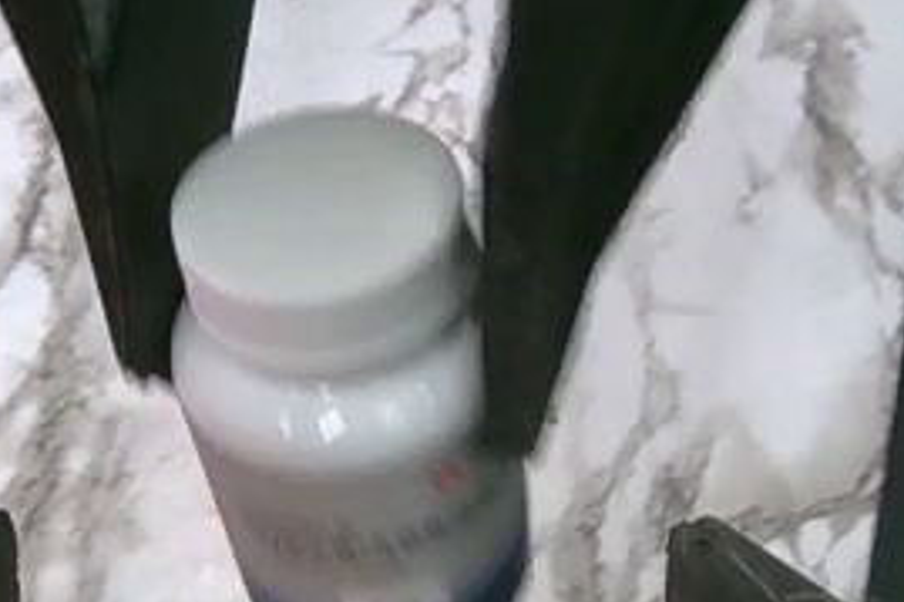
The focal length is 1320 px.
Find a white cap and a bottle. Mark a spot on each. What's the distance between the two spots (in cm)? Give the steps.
White cap: pixel (314, 220), depth ≈ 17.5 cm
Bottle: pixel (324, 351), depth ≈ 16.9 cm
Gap in the image plane ≈ 1.8 cm
Depth gap = 17.5 - 16.9 = 0.6 cm
Total distance = √(gap in the image plane² + depth gap²) = √(1.8² + 0.6²) = 1.9 cm
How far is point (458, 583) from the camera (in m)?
0.21
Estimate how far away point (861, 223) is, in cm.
47.6
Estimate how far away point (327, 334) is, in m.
0.17
